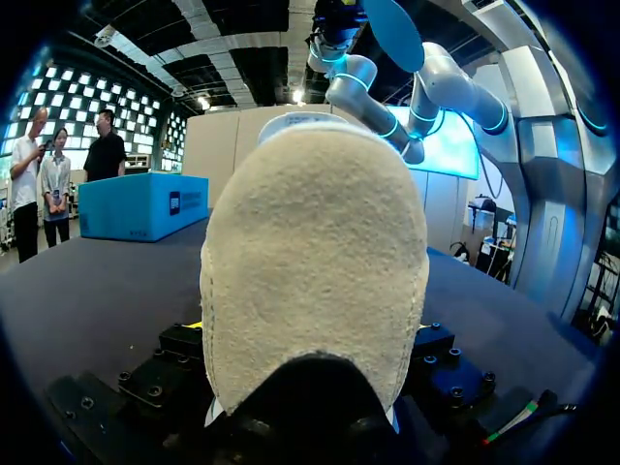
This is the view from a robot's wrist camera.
- sensor-to-point 167,126 distance: 4.5 metres.
- point 474,152/point 180,121 closer to camera: Point 474,152.
- point 469,217 camera depth: 2.3 metres.
- point 479,232 depth estimate: 2.0 metres.
- distance from point 479,232 to point 450,236: 0.5 metres.
- lens-to-point 450,236 distance: 2.2 metres.
